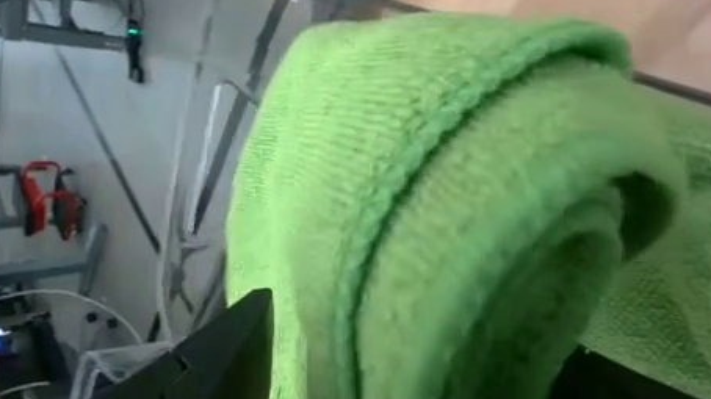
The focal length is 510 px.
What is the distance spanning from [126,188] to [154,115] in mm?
486

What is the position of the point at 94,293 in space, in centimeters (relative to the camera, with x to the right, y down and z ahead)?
(-155.5, 56.0, 286.2)

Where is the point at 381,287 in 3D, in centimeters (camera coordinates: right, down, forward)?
(0.4, 1.3, 7.6)

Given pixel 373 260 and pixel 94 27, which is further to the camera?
pixel 94 27

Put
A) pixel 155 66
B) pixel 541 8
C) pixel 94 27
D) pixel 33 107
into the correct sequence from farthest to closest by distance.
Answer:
pixel 33 107 → pixel 94 27 → pixel 155 66 → pixel 541 8

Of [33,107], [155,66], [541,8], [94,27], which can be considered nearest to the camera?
[541,8]

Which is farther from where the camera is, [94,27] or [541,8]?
[94,27]

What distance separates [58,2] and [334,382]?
2632 mm

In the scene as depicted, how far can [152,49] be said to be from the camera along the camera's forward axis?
2152 millimetres

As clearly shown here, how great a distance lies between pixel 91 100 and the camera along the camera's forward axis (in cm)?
266.2

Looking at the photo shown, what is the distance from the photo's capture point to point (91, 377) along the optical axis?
331 millimetres

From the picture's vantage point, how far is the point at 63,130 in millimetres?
3001

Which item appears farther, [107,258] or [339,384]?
[107,258]

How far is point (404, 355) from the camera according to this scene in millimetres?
69

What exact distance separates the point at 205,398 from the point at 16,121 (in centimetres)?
449.2

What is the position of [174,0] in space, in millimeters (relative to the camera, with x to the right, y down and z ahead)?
(-727, -795, 1998)

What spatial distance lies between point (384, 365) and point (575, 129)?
42mm

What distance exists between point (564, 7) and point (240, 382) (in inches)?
7.55

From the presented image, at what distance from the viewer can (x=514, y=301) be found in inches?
2.74

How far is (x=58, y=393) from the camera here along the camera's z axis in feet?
5.54

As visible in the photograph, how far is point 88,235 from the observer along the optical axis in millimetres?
2785

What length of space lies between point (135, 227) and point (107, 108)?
66.0cm

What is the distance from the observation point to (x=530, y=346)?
0.07 metres
